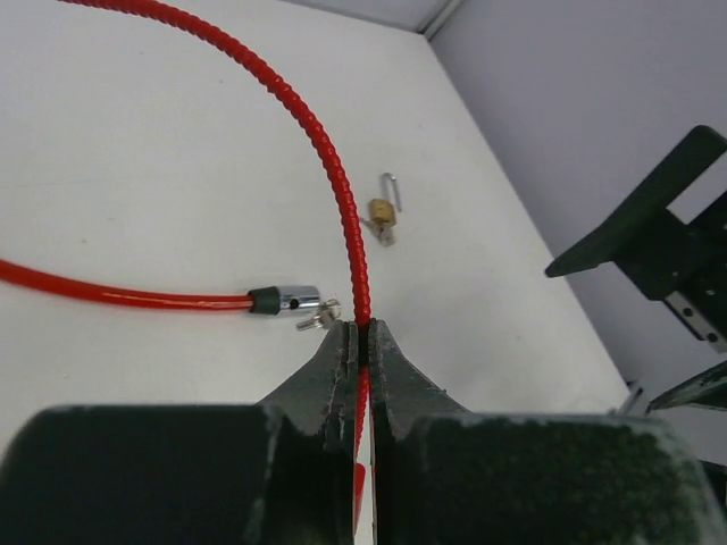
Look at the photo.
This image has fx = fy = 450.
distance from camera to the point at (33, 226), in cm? Measured from the camera, the point at (33, 226) is 30.1 cm away.
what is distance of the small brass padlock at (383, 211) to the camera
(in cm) Along the camera's viewing axis, the small brass padlock at (383, 211) is 50.5 cm out.
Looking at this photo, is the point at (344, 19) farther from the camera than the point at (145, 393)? Yes
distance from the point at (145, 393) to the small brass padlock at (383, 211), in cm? The distance separating the point at (145, 393) and the small brass padlock at (383, 211) is roughly 30.8 cm.
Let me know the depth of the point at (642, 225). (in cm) Measured from the camera, the point at (642, 225) is 28.1 cm away.
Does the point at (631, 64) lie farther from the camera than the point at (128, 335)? Yes
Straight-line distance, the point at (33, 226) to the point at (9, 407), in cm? As the crow flies, the point at (33, 226) to the point at (9, 407) is 12.1 cm.
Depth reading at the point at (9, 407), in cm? Measured from the camera, the point at (9, 407) is 25.5 cm away.
